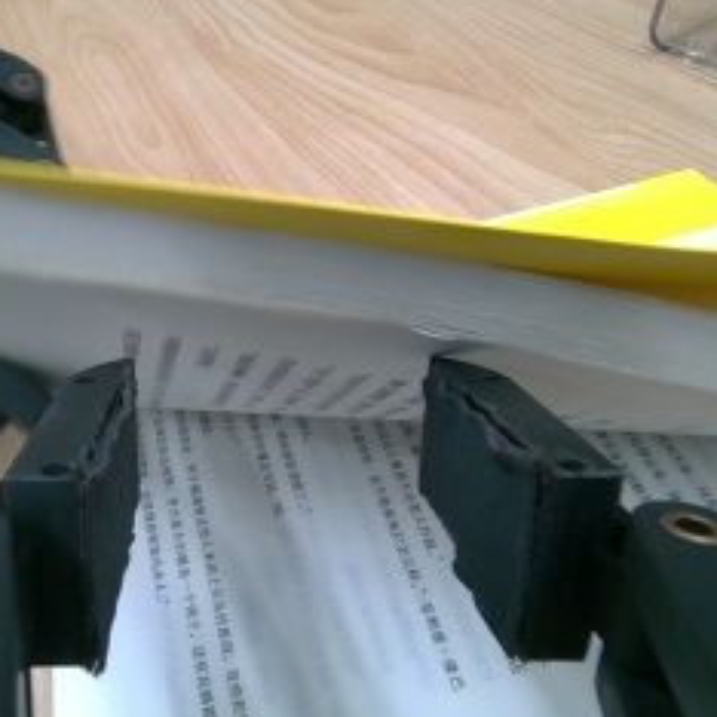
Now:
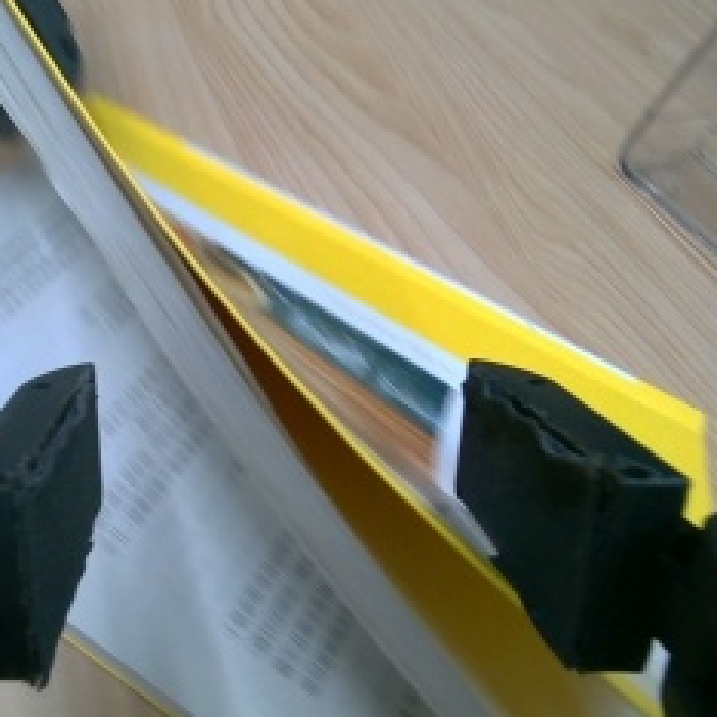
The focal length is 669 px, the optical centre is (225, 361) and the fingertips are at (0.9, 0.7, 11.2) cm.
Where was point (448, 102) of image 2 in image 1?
[466, 43]
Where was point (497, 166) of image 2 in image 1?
[530, 84]
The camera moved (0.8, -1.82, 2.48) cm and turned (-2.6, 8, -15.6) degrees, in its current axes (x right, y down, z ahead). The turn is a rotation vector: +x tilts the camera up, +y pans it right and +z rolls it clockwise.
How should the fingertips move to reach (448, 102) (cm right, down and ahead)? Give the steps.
Same point in image 1: (466, 43)
Lens distortion: small
With the camera's turn undone = (466, 43) rotated by (2.6, -8, 15.6) degrees = (447, 84)
Shift in y = 84 − 102 = -18 px
Pixels from centre = 84 − 361 = -277 px
Depth = (focal length × move down − pixels from centre × move ahead) / shift = (669 × (-1.82) − (-277) × 2.48) / (-18) = (-1217.58 − (-686.96)) / (-18) = -530.62 / (-18) = 29.5 cm
Right of the camera = (x − centre x) × depth / focal length = (448 − 225) × 29.5 / 669 = 9.8 cm
Down from the camera = (y − centre y) × depth / focal length = (102 − 361) × 29.5 / 669 = -11.4 cm
Offset = (right, down, depth) − fingertips = (9.8, -11.4, 29.5) − (0.9, 0.7, 11.2) = (8.9, -12.1, 18.3) cm
Would closing now pinch that exact spot? no
